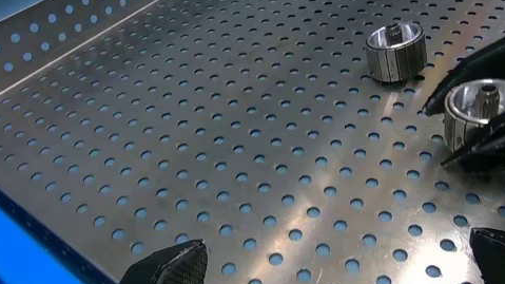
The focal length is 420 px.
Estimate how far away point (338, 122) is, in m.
0.245
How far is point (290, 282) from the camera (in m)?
0.182
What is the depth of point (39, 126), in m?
0.281
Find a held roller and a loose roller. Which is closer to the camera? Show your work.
Held roller: at (485, 105), depth: about 18.1 cm
Loose roller: at (396, 48), depth: about 24.3 cm
Depths: 18.1 < 24.3
Closer: held roller
